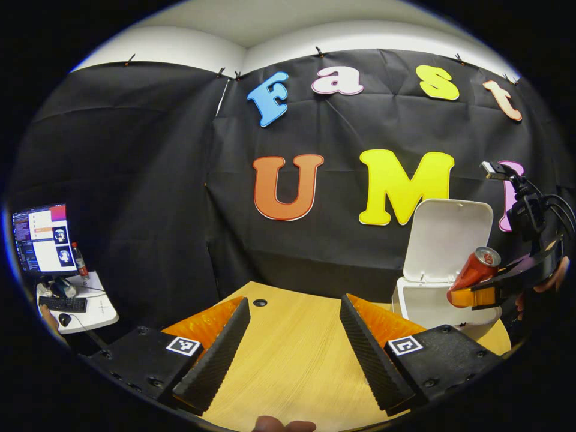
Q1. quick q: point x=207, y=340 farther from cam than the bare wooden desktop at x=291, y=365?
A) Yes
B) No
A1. B)

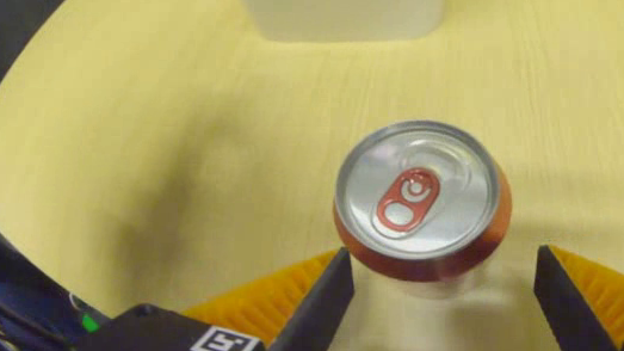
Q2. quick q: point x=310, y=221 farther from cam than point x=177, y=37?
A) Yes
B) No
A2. B)

